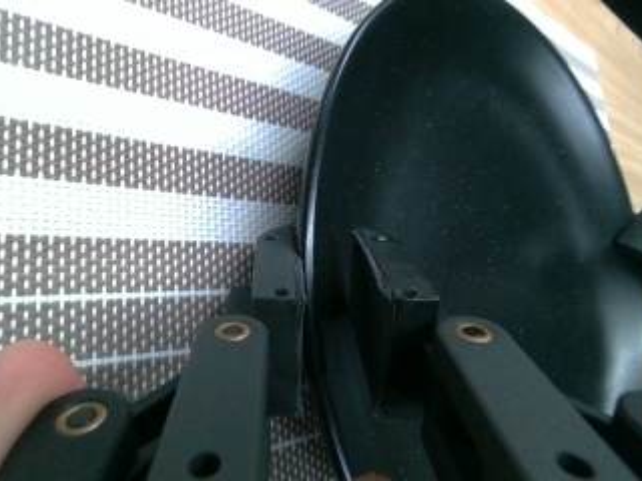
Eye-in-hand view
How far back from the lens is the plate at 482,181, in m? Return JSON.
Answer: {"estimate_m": 0.179}
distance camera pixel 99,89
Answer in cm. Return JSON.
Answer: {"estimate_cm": 9.1}
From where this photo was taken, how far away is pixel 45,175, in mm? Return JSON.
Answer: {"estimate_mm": 81}
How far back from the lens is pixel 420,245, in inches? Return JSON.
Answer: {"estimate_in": 5.6}
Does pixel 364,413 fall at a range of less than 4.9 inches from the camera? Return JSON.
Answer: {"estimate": true}
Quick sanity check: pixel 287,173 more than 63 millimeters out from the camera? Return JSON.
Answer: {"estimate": true}
